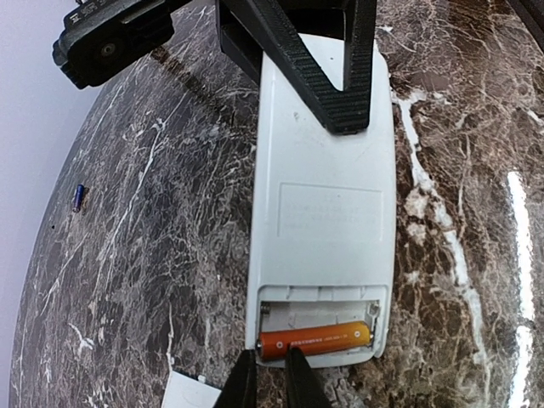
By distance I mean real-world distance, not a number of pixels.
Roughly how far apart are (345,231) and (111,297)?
21.5cm

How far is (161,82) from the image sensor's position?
349 millimetres

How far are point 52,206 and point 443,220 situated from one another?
570 mm

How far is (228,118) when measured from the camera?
22.6 centimetres

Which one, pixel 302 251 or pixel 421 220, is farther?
pixel 421 220

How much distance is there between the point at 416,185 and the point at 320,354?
0.087 metres

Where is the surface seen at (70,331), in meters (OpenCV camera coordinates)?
(-0.209, 0.136, 0.245)

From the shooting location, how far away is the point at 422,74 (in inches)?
5.70

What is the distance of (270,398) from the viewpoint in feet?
0.395

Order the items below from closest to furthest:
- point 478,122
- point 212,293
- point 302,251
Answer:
1. point 302,251
2. point 478,122
3. point 212,293

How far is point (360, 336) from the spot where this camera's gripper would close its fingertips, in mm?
34

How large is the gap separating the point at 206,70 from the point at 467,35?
250mm

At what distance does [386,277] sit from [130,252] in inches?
8.13

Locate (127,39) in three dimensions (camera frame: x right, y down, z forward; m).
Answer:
(-0.059, -0.071, 0.102)

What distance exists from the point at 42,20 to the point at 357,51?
758 millimetres

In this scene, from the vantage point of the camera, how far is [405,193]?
12.7 cm

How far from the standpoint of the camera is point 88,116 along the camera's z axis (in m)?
0.524

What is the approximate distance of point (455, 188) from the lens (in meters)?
0.114

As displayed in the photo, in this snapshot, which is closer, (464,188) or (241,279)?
(464,188)

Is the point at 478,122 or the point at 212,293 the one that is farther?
the point at 212,293

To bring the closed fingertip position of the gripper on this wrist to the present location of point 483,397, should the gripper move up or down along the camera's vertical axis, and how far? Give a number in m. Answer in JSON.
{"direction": "down", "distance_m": 0.021}

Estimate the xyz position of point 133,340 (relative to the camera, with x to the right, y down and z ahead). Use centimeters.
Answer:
(-9.7, 10.0, 18.6)

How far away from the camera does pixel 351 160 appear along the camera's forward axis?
0.099m

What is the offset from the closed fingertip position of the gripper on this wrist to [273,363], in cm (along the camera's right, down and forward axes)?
(0.1, 0.3, 0.2)

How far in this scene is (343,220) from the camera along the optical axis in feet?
0.320

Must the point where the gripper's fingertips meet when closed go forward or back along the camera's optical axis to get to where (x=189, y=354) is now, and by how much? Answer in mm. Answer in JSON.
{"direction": "forward", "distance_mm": 64}

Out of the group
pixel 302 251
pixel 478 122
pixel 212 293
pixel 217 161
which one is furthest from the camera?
pixel 217 161
